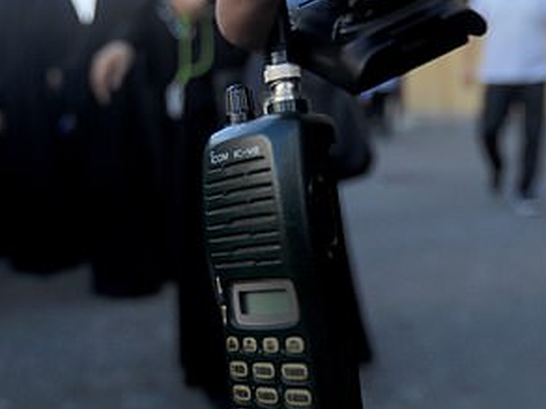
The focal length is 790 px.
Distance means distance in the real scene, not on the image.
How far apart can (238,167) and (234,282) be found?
0.11 meters

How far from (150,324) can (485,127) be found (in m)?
3.50

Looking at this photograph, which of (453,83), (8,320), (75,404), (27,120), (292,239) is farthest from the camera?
(453,83)

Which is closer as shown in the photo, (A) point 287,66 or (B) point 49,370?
(A) point 287,66

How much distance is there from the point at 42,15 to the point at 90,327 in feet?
8.00

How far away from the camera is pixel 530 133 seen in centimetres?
561

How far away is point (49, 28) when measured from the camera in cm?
486

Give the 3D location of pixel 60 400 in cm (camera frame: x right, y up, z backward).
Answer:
(-67, -62, -245)

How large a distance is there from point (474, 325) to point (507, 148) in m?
8.36

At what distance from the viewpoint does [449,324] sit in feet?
10.5

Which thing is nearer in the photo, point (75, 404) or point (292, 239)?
point (292, 239)

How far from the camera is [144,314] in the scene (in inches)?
136

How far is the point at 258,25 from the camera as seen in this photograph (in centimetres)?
74

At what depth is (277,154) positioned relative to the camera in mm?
680

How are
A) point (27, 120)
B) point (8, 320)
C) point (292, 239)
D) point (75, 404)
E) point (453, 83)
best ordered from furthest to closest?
point (453, 83) → point (27, 120) → point (8, 320) → point (75, 404) → point (292, 239)

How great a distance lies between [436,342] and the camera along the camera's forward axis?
2962 millimetres

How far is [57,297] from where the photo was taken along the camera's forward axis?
3.92m

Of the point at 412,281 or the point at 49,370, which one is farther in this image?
the point at 412,281

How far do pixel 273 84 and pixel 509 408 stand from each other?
1881 mm

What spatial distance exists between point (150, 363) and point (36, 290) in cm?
160

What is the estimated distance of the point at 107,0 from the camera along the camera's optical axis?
3.50 metres

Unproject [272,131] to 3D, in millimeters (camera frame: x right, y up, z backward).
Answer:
(-2, 64, -687)

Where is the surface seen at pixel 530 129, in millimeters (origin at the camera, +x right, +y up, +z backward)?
(1748, 520, -5601)
